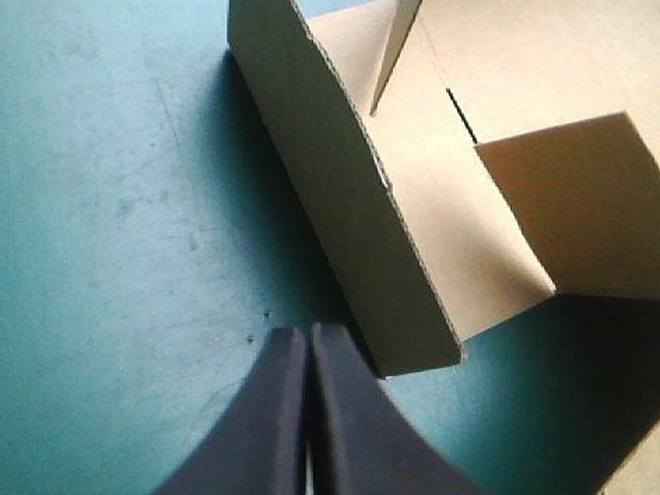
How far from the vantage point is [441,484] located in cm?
7.4

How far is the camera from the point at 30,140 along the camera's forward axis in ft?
0.97

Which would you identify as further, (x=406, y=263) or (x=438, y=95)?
(x=438, y=95)

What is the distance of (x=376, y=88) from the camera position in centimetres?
35.7

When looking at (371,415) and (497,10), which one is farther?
(497,10)

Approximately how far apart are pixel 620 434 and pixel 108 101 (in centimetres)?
29.2

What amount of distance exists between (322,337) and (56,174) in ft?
0.73

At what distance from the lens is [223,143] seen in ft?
1.07

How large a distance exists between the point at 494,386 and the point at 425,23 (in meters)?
0.20

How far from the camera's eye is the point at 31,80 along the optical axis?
0.30 metres

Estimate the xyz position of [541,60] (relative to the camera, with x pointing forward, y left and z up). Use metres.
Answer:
(0.401, -0.122, 0.108)

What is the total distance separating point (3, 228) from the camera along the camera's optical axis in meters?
0.28

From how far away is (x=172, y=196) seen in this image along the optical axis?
1.017 ft

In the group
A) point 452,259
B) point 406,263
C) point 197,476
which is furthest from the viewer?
point 452,259

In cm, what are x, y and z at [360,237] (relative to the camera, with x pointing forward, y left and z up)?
(27.6, -1.2, 0.4)

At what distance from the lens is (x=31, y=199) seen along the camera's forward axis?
28.9 centimetres

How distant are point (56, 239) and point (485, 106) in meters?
0.23

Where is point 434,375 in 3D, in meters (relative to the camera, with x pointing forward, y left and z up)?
(0.329, -0.048, -0.059)

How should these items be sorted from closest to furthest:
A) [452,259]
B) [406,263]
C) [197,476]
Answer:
[197,476], [406,263], [452,259]

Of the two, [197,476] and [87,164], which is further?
[87,164]

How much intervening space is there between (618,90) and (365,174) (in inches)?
9.21

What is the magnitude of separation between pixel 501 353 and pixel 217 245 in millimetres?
147

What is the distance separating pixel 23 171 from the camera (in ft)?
0.96
